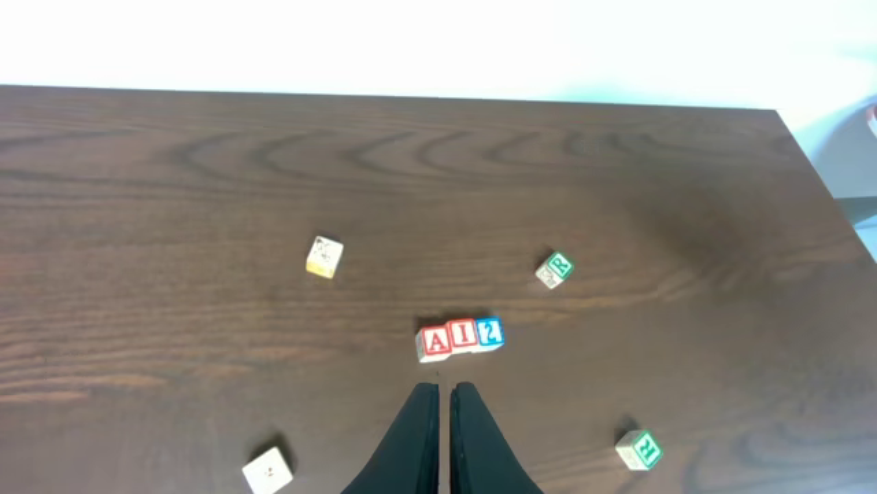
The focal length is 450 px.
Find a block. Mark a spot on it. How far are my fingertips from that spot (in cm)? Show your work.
Where the fingertips would meet: at (437, 405), depth ≈ 9.5 cm
Block: at (637, 448), depth ≈ 47.1 cm
Forward = object depth - fingertip depth = 47.1 - 9.5 = 37.6 cm
Right of the fingertips ≈ 21.0 cm
Down from the fingertips ≈ 18.0 cm
Total distance = √(forward² + right² + down²) = √(37.6² + 21.0² + 18.0²) = 46.7 cm
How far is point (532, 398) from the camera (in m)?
0.495
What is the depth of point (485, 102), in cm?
68.1
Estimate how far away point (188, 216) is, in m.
0.478
